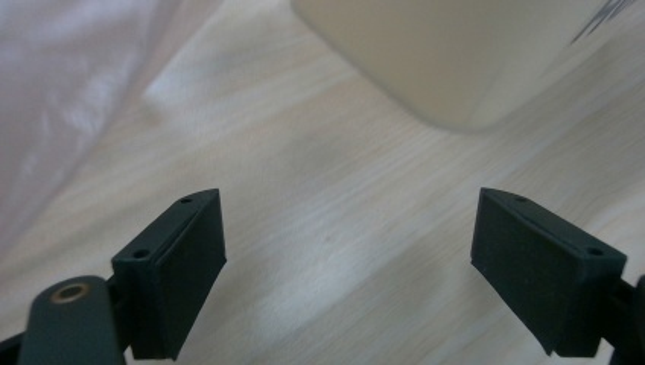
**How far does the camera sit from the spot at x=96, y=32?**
Its depth is about 6.8 inches.

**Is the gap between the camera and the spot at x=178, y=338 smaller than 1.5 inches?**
No

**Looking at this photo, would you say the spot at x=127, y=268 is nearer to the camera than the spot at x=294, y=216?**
Yes

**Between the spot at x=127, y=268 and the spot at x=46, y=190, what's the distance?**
Best guess: 3.8 inches.

